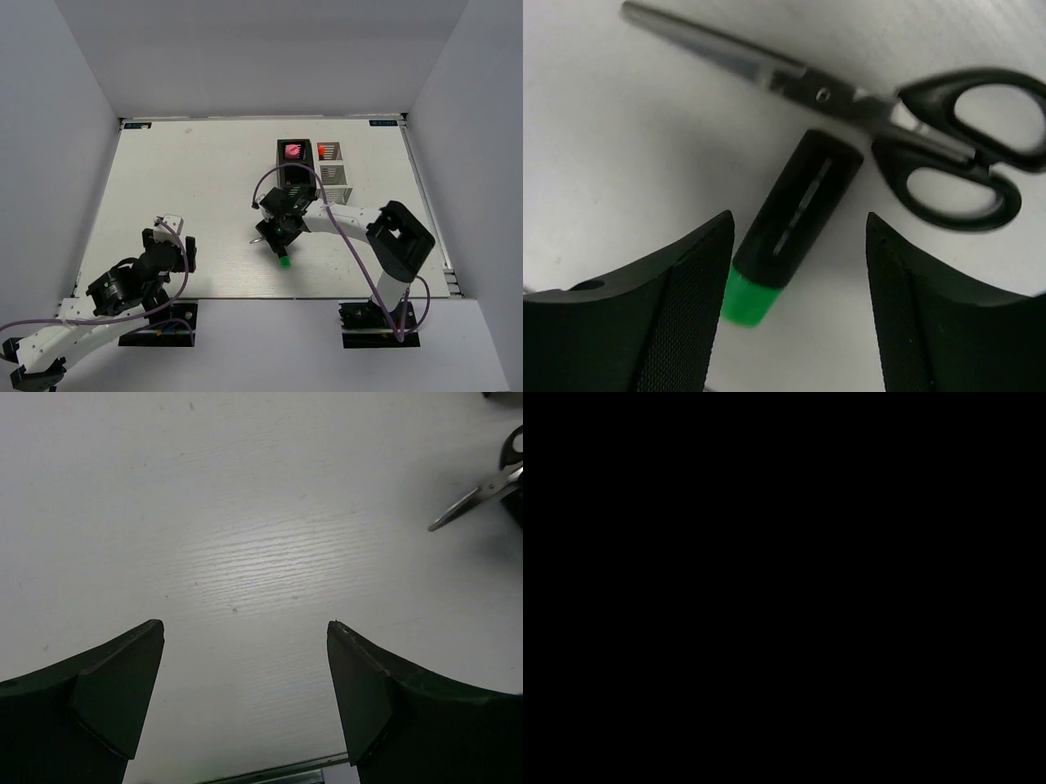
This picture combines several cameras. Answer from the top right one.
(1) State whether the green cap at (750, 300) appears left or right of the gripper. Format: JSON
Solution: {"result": "left"}
